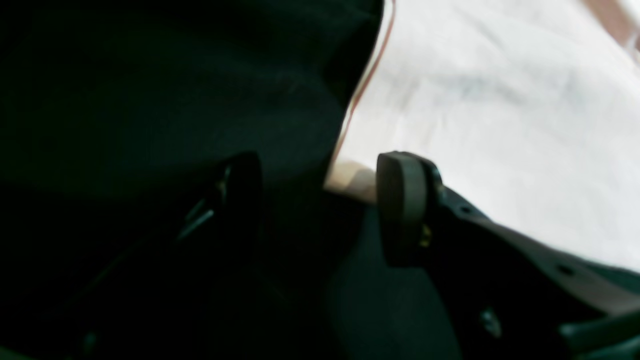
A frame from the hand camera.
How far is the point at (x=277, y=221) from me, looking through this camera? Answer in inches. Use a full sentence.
From the viewpoint of this photo, the point at (x=277, y=221) is 4.8 in away.
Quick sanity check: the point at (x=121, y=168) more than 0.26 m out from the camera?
no
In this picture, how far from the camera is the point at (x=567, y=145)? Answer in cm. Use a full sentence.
The z-distance from the camera to the point at (x=567, y=145) is 15.0 cm.
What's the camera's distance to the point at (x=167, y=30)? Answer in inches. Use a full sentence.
In camera coordinates, the point at (x=167, y=30) has a depth of 5.2 in.
